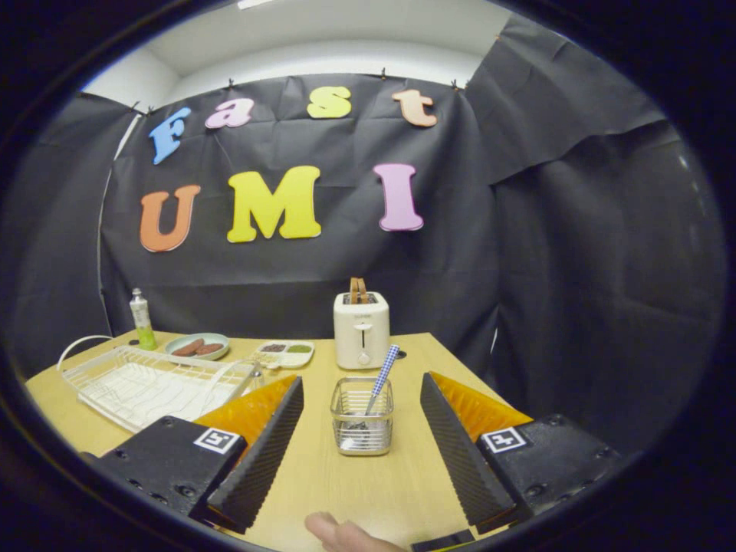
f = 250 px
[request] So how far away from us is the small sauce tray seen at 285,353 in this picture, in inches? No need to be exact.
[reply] 23 inches.
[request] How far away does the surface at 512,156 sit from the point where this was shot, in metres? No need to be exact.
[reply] 0.69 metres.
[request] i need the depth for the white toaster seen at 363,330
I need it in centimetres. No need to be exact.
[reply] 49 centimetres.
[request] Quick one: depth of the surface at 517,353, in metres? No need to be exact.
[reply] 0.74 metres.
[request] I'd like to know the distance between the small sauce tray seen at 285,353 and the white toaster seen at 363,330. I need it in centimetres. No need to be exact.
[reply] 24 centimetres.
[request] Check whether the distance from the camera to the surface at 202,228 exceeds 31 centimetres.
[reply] Yes.
